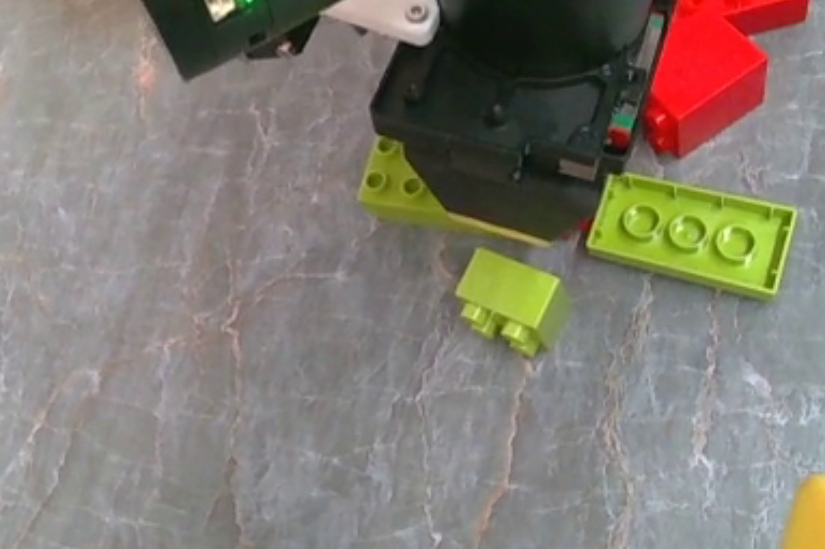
Question: how far is the lime three-stud plate seen at (690, 235) away from the gripper tips
A: 18.8 inches B: 9.4 inches
Answer: B

Question: how far is the small lime brick seen at (513, 300) away from the gripper tips
A: 4.2 inches B: 2.3 inches C: 7.9 inches
Answer: C

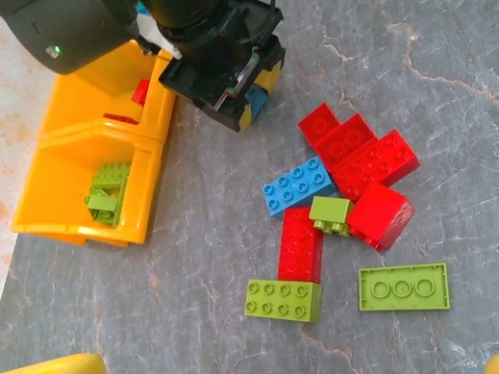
Question: how far is the lime brick seen at (284, 300) away from the gripper tips
A: 8.7 inches B: 4.0 inches
Answer: A

Question: how far is the lime plate seen at (405, 287) away from the gripper tips
A: 16.7 inches B: 72.5 inches C: 8.0 inches D: 34.8 inches
Answer: C

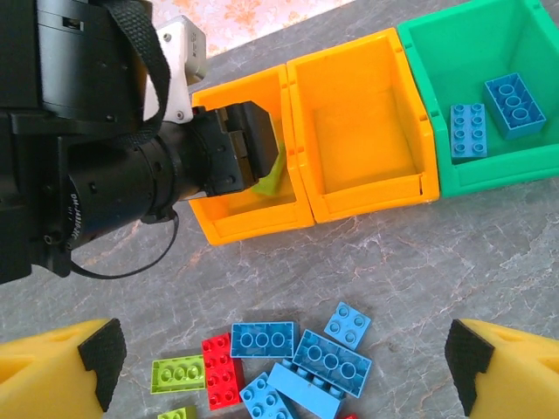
Question: how far is the green container seen at (489, 175) away from the gripper tips
A: 11.2 inches B: 2.0 inches C: 6.3 inches D: 3.6 inches
Answer: A

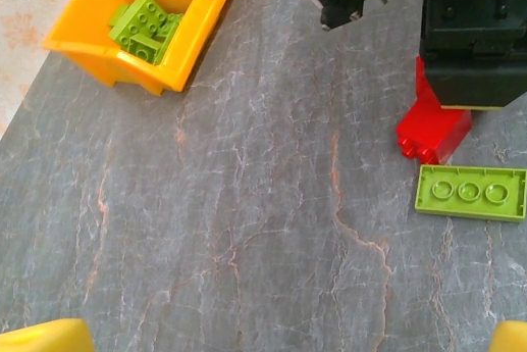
Question: how far is the lime green flat lego seen at (470, 192) away from the gripper tips
A: 3.8 inches B: 8.0 inches
Answer: B

